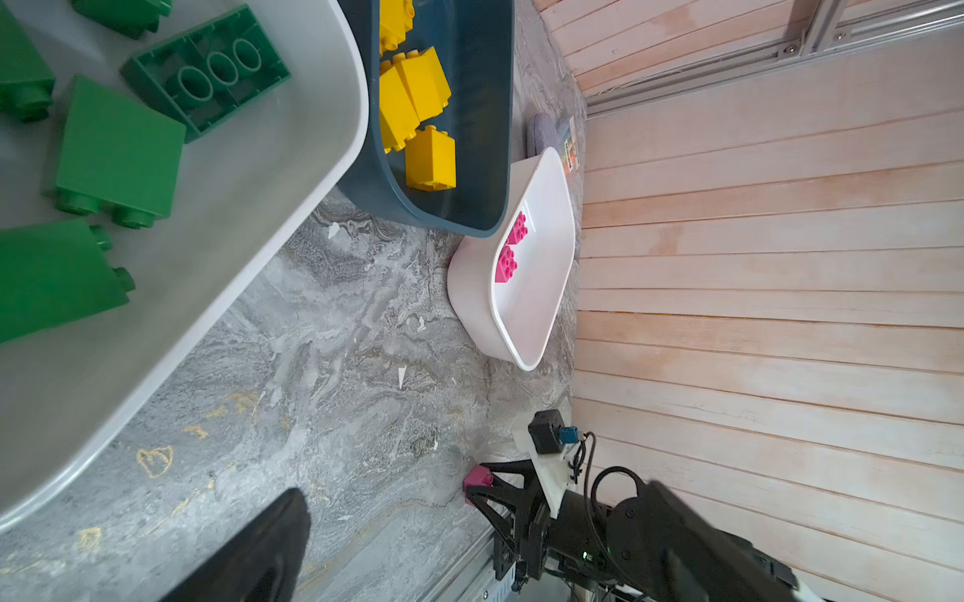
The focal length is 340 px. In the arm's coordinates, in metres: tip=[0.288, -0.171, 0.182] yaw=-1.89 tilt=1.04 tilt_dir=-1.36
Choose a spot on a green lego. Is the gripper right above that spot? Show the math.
Green lego: pixel (212, 67)
Going straight down, the gripper lands at: (214, 405)
Offset right in the image ≈ -0.008 m
Offset up in the image ≈ 0.159 m
Image right, in the arm's axes = (cos(yaw), sin(yaw)) = (cos(-1.89), sin(-1.89)) = (-0.314, -0.949)
Image up, in the arm's axes = (-sin(yaw), cos(yaw)) = (0.949, -0.314)
Move = offset right * image right + offset up * image up = -0.008 * (-0.314, -0.949) + 0.159 * (0.949, -0.314) = (0.153, -0.042) m
Goal = tip + move = (0.288, -0.171) + (0.153, -0.042) = (0.441, -0.213) m
Length of the move = sqrt(0.153^2 + (-0.042)^2) = 0.159 m
Lined up (within 0.02 m)? 0.159 >= 0.02, so no
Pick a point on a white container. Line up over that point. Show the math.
White container: pixel (540, 199)
Going straight down, the gripper lands at: (214, 405)
Offset right in the image ≈ 0.383 m
Offset up in the image ≈ 0.193 m
Image right, in the arm's axes = (cos(yaw), sin(yaw)) = (cos(-1.89), sin(-1.89)) = (-0.314, -0.949)
Image up, in the arm's axes = (-sin(yaw), cos(yaw)) = (0.949, -0.314)
Move = offset right * image right + offset up * image up = 0.383 * (-0.314, -0.949) + 0.193 * (0.949, -0.314) = (0.063, -0.424) m
Goal = tip + move = (0.288, -0.171) + (0.063, -0.424) = (0.351, -0.595) m
Length of the move = sqrt(0.063^2 + (-0.424)^2) = 0.429 m
Already lined up (within 0.02 m)? 0.429 >= 0.02, so no
